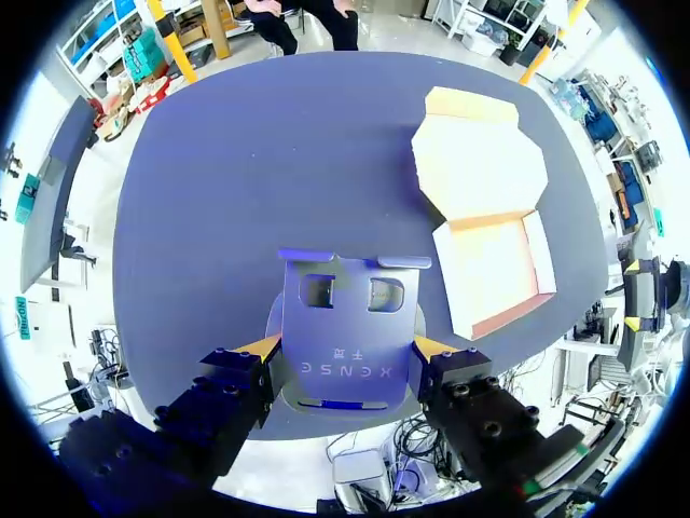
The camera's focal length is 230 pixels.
Prompt: Depth check: which is nearer the camera, the box at [491, 264] or the stand at [343, 325]? Answer in a sentence.
Response: Of the two, the box at [491, 264] and the stand at [343, 325], the one nearest the camera is the stand.

Prompt: Depth check: which is nearer the camera, the spot at [187, 163] or the spot at [349, 376]? Answer in a sentence.
Response: Of the two, the spot at [187, 163] and the spot at [349, 376], the one nearest the camera is the spot at [349, 376].

Prompt: Depth check: which is nearer the camera, the spot at [263, 396] or the spot at [468, 244]? Answer in a sentence.
Response: Of the two, the spot at [263, 396] and the spot at [468, 244], the one nearest the camera is the spot at [263, 396].

Prompt: Depth check: which is nearer the camera, the spot at [501, 339] or the spot at [358, 308]? Answer in a sentence.
Response: Of the two, the spot at [501, 339] and the spot at [358, 308], the one nearest the camera is the spot at [358, 308].

Prompt: Find the real distance, not the image one, between the spot at [263, 396] and the stand at [343, 325]. Roughly is fine. Answer in a sentence.
Response: From the spot at [263, 396] to the stand at [343, 325] it is 5 cm.

Prompt: The spot at [442, 160] — depth? Roughly is fine. Answer in a sentence.
Response: Along the camera's viewing axis, the spot at [442, 160] is 23 cm out.

